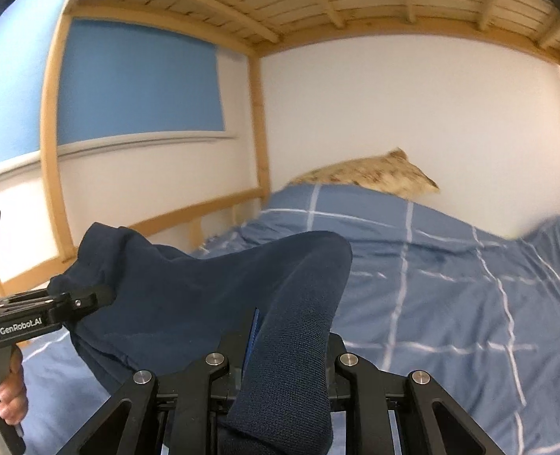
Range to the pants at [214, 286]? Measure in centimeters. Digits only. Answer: 15.6
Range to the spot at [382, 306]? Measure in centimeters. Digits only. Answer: 48.7
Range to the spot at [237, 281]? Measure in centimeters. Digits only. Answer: 15.2
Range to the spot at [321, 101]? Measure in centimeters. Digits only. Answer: 113.7
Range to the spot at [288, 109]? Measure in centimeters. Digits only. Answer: 123.9
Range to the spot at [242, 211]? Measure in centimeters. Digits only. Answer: 127.0
